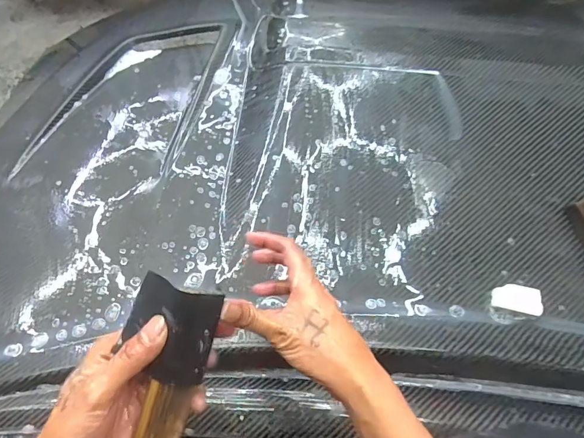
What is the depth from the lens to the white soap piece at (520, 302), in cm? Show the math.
Opposite edges: (490, 294), (543, 305)
Actual size parallel to the image plane ~ 6.1 cm
Size in the image = sqrt((543 - 490)**2 + (305 - 294)**2) = 54 px
Focal length ~ 410 px
Depth = focal length * actual size / size in the image = 410 * 6.1 / 54 = 46.3 cm
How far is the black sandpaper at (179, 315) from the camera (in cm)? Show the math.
Opposite edges: (189, 290), (159, 382)
Actual size parallel to the image plane ~ 7.1 cm
Size in the image = sqrt((189 - 159)**2 + (382 - 290)**2) = 97 px
Depth = focal length * actual size / size in the image = 410 * 7.1 / 97 = 30.0 cm
